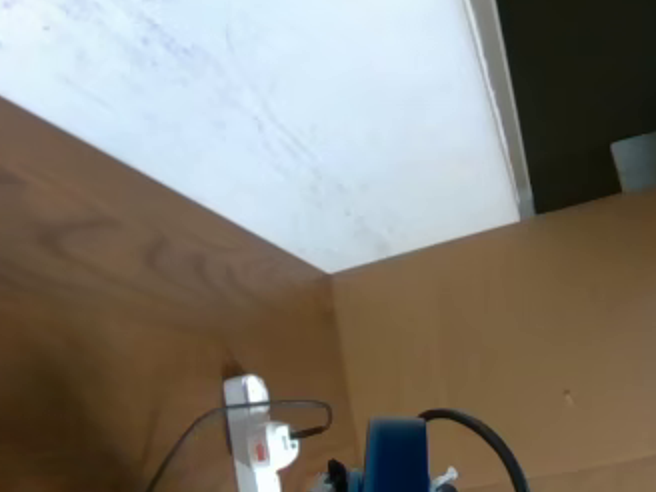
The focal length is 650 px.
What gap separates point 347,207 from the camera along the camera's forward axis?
35.49 inches

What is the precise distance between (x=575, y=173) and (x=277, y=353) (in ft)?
1.825

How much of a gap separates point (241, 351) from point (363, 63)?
39.3cm

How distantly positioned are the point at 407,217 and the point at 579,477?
479mm

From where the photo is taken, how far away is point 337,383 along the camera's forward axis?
1097 mm

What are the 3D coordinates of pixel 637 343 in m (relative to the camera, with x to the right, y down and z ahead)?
(0.479, 0.150, 0.957)

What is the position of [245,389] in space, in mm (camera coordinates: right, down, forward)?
(-91, 160, 729)

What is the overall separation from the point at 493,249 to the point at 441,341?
0.591 feet

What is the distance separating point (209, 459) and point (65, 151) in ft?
1.073

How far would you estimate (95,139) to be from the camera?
625 millimetres

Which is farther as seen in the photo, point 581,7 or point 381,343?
point 381,343

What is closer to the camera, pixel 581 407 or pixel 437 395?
pixel 581 407

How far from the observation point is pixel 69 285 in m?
0.548

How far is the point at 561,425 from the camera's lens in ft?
3.199

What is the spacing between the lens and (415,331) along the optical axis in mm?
1112

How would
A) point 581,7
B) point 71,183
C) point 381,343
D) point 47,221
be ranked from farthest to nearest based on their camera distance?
point 381,343, point 581,7, point 71,183, point 47,221

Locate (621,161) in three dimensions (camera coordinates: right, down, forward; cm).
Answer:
(47.6, -13.8, 102.3)

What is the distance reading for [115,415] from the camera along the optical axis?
553mm

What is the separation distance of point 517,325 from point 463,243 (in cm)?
17.1

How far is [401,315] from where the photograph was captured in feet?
3.706

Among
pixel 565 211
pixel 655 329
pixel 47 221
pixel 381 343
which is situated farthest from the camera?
pixel 381 343

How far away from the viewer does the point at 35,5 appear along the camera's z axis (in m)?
0.454
